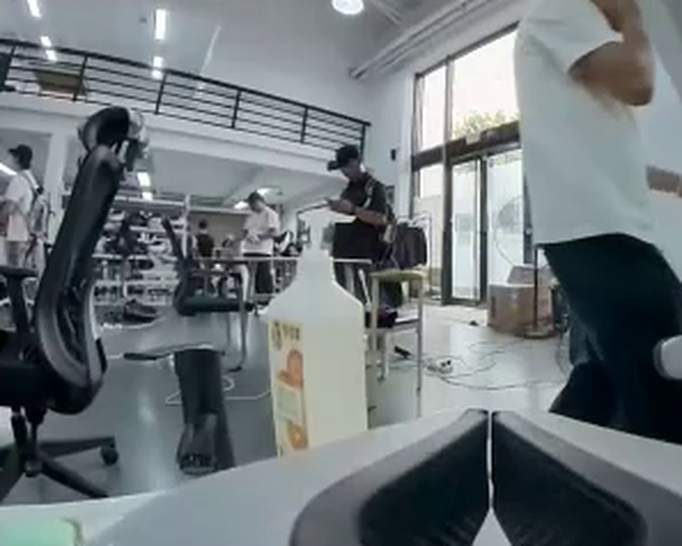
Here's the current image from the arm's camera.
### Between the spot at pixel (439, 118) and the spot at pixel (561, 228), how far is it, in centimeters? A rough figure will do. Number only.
587

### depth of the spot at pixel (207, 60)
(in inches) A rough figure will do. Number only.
218

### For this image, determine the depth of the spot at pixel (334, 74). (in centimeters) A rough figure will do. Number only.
651

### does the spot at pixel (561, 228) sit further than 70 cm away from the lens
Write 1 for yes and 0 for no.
0

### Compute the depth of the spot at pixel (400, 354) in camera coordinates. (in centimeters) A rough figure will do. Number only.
268

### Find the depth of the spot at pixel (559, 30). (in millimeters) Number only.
490

